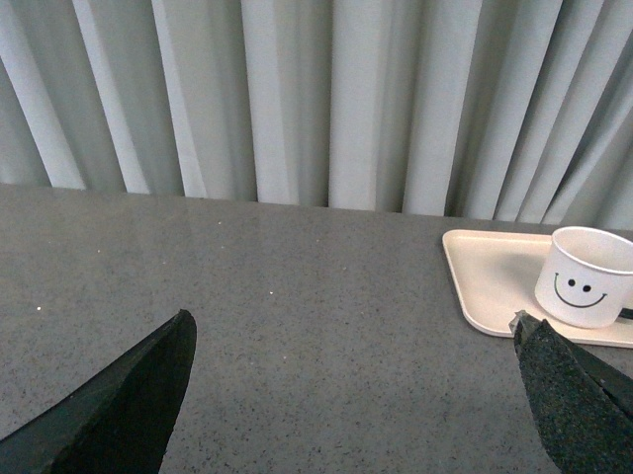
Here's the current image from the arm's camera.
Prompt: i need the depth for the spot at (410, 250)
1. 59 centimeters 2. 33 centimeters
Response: 1

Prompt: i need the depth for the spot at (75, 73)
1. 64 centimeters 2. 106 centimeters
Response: 1

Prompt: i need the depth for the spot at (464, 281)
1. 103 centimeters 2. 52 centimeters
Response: 2

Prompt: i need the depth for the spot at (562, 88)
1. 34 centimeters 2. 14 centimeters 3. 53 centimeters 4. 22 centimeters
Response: 3

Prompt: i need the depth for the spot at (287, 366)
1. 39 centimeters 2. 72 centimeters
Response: 1

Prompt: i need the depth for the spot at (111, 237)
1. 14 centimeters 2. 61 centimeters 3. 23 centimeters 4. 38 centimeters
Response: 2

